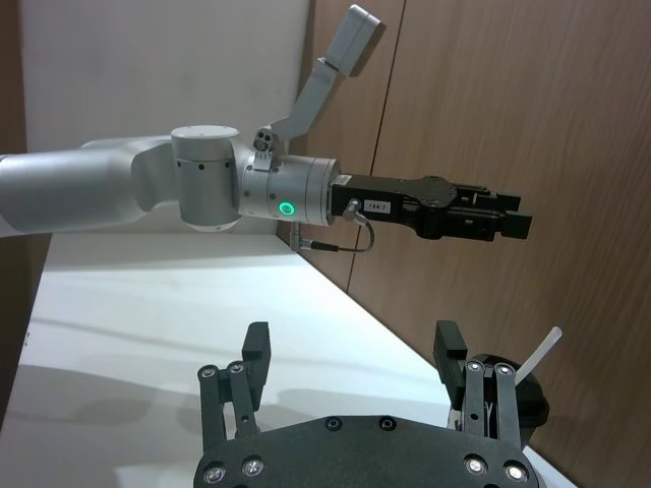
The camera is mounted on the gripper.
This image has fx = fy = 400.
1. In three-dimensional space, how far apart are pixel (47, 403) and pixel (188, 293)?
11.4 inches
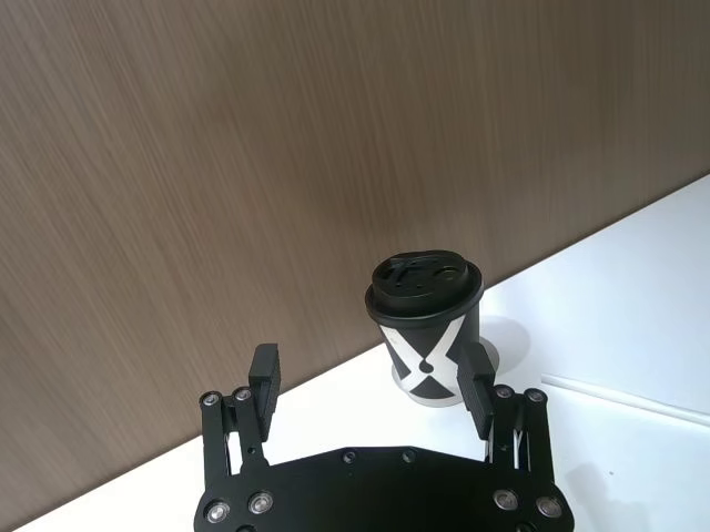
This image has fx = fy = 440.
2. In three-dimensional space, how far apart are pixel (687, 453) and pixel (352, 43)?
14.6 inches
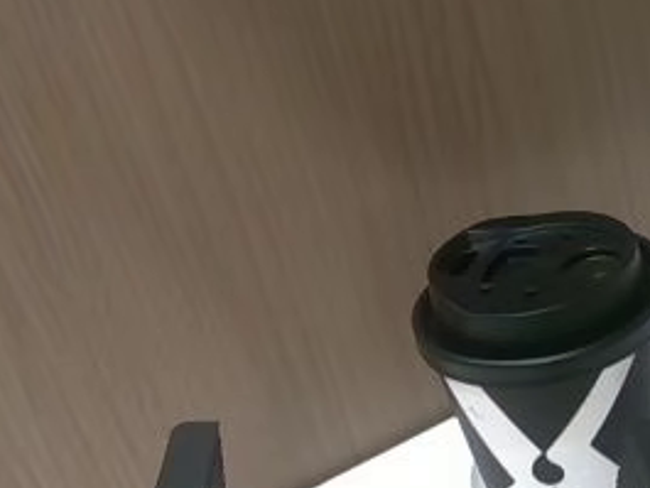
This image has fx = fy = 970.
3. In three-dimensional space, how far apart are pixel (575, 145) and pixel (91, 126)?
8.4 inches
